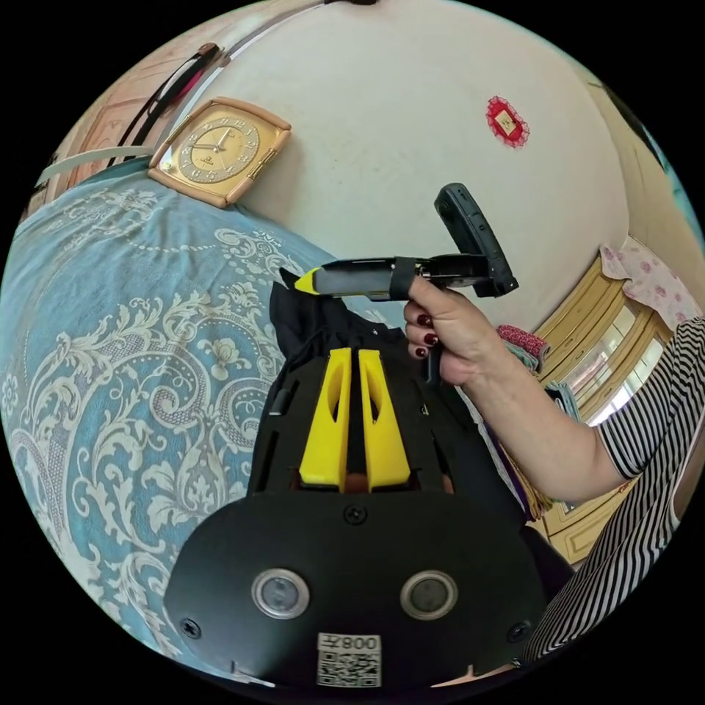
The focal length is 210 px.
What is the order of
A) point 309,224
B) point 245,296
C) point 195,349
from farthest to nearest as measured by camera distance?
point 309,224 > point 245,296 > point 195,349

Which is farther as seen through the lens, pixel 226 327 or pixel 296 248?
pixel 296 248

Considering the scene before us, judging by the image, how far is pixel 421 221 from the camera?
32.47 inches

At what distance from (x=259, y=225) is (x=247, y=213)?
0.098 meters

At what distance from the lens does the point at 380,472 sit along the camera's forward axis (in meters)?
0.062

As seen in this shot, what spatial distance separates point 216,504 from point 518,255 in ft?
5.526

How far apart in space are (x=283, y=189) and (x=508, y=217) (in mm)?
1180

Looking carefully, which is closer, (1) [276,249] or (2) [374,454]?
(2) [374,454]

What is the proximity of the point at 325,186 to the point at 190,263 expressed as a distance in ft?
2.223

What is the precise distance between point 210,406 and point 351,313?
0.425 m

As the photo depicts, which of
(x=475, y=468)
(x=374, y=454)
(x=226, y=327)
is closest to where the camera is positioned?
(x=374, y=454)

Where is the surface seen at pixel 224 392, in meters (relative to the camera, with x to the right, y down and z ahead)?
(-0.144, 0.037, 0.196)

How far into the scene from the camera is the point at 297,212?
0.715 meters

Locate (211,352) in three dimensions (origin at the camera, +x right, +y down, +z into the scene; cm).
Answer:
(-17.4, -0.7, 21.2)

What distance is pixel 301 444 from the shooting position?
70 millimetres

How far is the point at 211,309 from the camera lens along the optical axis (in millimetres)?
252

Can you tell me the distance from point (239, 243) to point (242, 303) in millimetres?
252

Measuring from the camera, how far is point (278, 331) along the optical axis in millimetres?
310

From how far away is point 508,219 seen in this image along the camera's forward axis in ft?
2.692

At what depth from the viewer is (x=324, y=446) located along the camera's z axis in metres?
0.069

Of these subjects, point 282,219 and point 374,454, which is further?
point 282,219

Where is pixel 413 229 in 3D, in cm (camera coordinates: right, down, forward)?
(27.4, -61.6, 85.2)

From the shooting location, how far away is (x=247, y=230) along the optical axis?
1.619 ft
